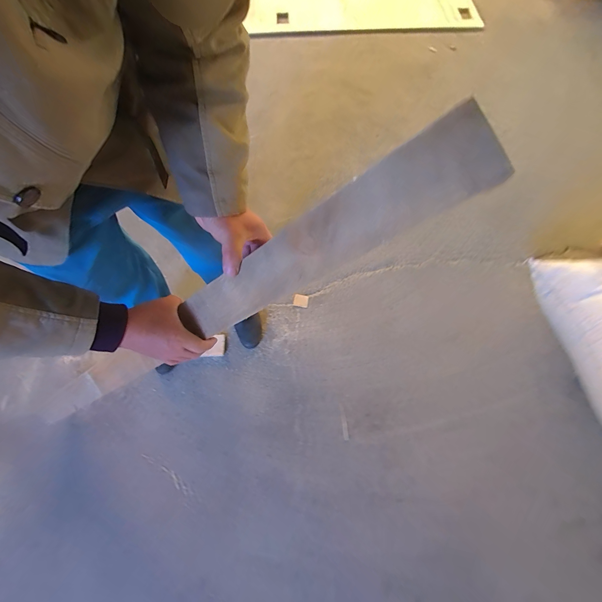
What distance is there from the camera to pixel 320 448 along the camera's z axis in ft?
3.10

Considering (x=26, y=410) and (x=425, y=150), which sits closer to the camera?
(x=425, y=150)

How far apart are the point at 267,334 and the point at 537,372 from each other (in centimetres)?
104.3

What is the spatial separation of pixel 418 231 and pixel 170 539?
1.44 meters

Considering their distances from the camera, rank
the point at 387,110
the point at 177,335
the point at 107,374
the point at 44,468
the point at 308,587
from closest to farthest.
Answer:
the point at 177,335 < the point at 107,374 < the point at 308,587 < the point at 44,468 < the point at 387,110

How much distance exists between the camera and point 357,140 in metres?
1.51

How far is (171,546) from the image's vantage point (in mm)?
843

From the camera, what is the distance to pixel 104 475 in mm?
925

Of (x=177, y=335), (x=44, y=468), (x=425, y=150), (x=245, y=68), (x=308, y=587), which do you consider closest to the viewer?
(x=425, y=150)

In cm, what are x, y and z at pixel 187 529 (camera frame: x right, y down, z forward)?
(-35.3, 71.3, 85.9)

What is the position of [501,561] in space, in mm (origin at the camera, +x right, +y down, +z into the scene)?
(609, 790, 835)

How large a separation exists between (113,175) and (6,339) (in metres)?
0.26

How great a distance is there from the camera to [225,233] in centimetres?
37.3

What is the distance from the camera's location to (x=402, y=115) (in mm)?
1589

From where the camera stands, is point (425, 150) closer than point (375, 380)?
Yes

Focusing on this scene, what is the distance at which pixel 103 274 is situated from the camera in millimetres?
615

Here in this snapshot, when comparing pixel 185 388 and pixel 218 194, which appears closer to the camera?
pixel 218 194

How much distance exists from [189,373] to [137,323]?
691mm

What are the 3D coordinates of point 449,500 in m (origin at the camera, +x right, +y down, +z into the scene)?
(0.483, 0.652, 0.899)

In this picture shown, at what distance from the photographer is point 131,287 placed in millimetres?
693

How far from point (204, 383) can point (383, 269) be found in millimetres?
859

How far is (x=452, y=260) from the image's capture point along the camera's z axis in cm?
122.4

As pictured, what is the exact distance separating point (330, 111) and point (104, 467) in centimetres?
197.0
